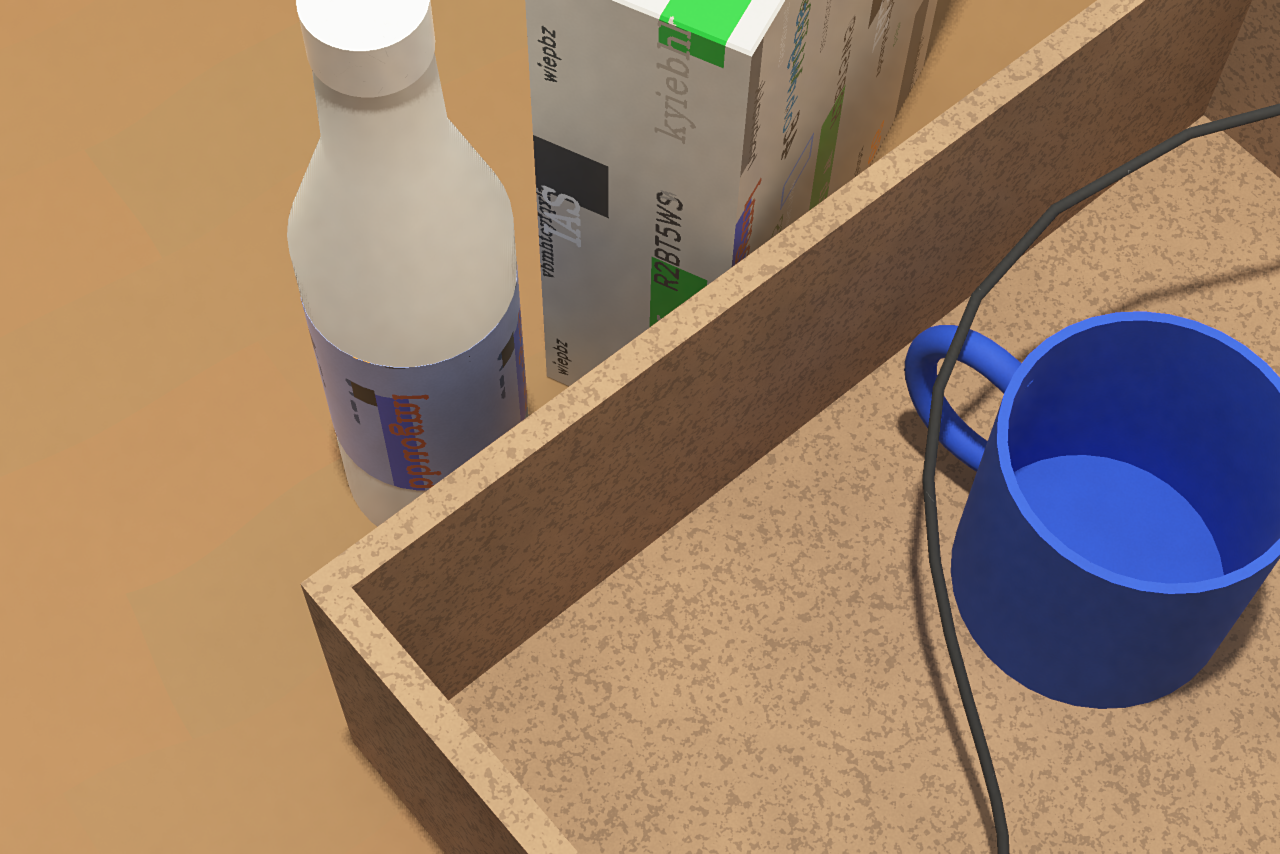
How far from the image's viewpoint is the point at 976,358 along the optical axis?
0.598 m

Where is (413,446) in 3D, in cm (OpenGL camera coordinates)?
(-6.5, -0.6, -59.4)

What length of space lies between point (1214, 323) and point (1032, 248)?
66 millimetres

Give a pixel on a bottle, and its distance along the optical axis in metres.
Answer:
(402, 259), 0.520 metres

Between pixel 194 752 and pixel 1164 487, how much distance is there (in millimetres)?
315

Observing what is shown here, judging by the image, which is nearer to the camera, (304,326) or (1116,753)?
(1116,753)

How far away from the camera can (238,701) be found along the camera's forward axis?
0.630 metres

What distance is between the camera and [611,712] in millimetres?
627

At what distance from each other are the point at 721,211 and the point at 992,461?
106 mm

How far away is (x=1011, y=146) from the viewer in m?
0.620

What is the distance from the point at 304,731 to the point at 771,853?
146mm

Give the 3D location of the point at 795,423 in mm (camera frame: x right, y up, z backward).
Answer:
(50, 1, -667)

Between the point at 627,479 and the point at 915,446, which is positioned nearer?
the point at 627,479

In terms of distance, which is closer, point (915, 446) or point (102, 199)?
point (915, 446)

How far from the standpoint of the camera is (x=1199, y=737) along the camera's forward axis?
62.5 cm

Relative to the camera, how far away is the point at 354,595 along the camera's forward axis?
517 mm

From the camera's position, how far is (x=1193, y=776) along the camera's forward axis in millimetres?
619

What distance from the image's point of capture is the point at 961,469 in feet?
2.188
